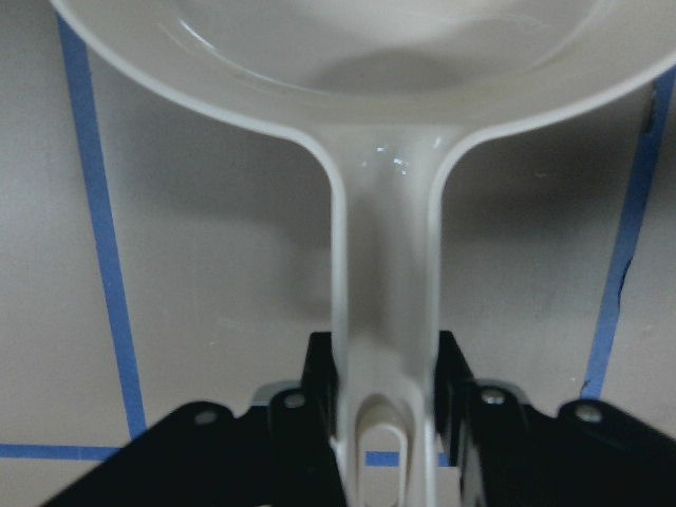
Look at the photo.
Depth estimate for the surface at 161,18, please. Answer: Somewhere near 6.7 inches.
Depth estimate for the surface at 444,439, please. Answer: Somewhere near 5.1 inches.
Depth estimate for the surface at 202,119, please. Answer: Somewhere near 8.1 inches.
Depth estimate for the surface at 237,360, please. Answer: Somewhere near 9.4 inches.
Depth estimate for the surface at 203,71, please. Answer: Somewhere near 6.9 inches.
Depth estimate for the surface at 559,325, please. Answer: Somewhere near 9.1 inches.
